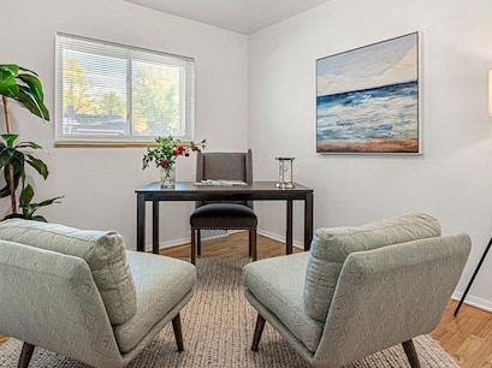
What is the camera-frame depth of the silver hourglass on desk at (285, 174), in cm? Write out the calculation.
Edge pixels: (285, 156), (285, 188)
True size across the line of sight ≈ 26.0 cm
Apparent size = 188 - 156 = 32 px
Focal length ≈ 330 px
Distance from the camera = focal length · true size / apparent size = 330 · 26.0 / 32 = 268.1 cm
